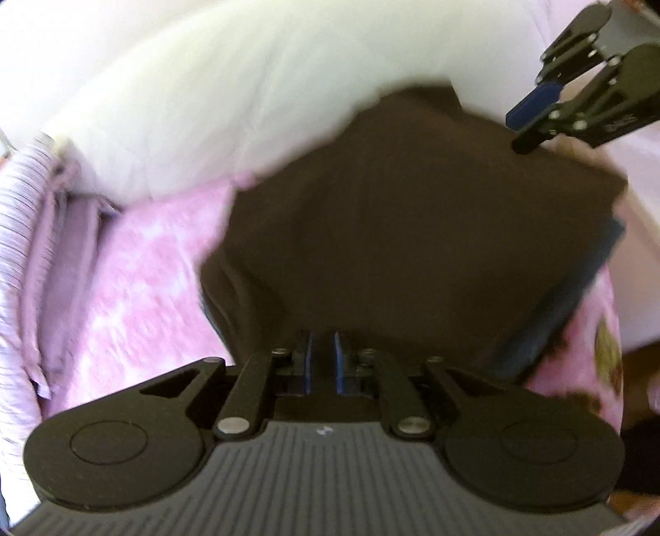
depth reading for the spot at <96, 285>	51.1 cm
sensor-to-spot at <238, 402> distance	6.8 cm
the spot at <372, 47> depth (from camera)	30.8 cm
the spot at <77, 233> camera range	50.5 cm
depth at the spot at <350, 46>	31.0 cm
